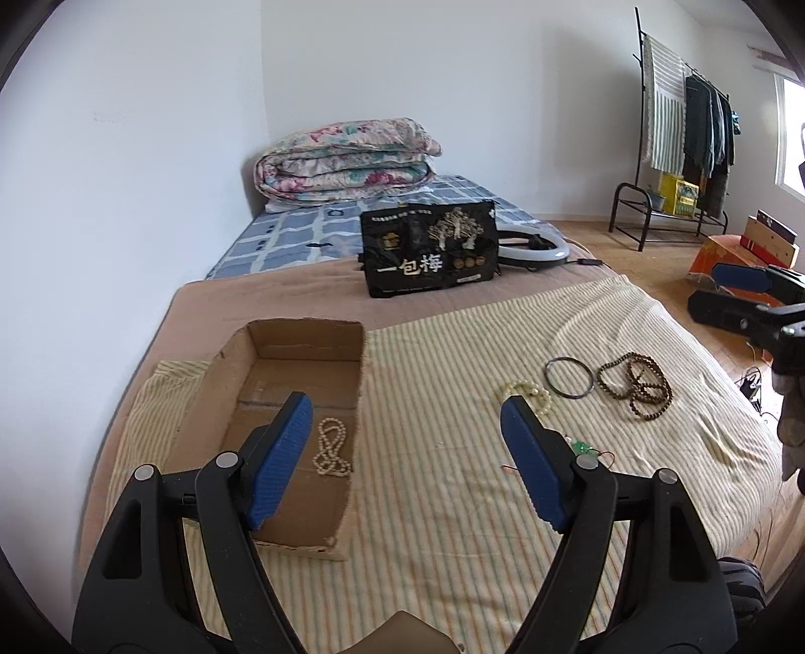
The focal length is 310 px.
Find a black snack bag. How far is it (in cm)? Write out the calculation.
Location: (415, 246)
Opposite edges: (424, 204), (437, 289)
Size in the image = √((437 − 424)² + (289 − 204)²) = 86 px
True size ≈ 14.8 cm
Depth = focal length × true size ÷ size in the image = 310 × 14.8 ÷ 86 = 53.3 cm
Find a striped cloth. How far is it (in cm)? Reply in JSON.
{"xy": [451, 546], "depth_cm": 20.6}
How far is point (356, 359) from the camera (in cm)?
38.7
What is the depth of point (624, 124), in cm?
151.0
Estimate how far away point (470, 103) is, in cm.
141.6
